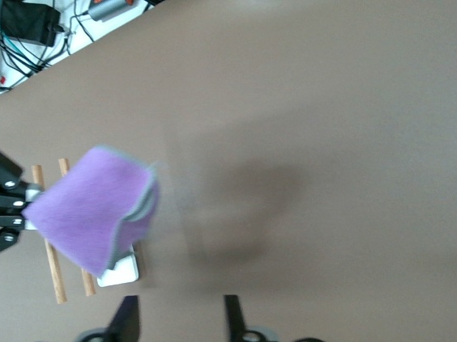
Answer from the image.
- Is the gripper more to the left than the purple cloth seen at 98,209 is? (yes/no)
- No.
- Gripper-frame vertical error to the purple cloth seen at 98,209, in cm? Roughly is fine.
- It's 4 centimetres up in the gripper's frame.
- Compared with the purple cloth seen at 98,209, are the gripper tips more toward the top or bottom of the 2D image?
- The gripper tips are closer to the bottom edge than the purple cloth seen at 98,209.
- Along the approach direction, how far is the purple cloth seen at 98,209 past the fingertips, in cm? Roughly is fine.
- Around 8 centimetres forward.
